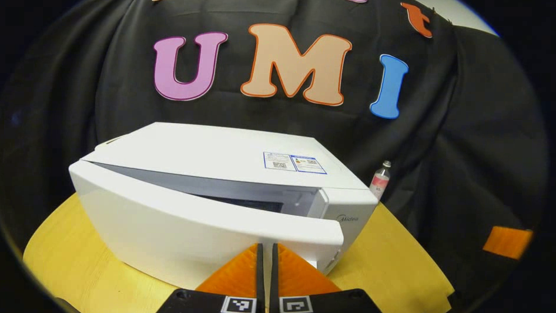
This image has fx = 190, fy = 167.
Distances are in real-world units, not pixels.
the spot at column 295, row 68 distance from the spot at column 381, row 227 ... 62 centimetres
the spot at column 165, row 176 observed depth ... 18 centimetres
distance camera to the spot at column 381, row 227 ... 47 centimetres
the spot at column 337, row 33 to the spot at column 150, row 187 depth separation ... 34 centimetres
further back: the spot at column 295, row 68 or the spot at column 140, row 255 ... the spot at column 295, row 68
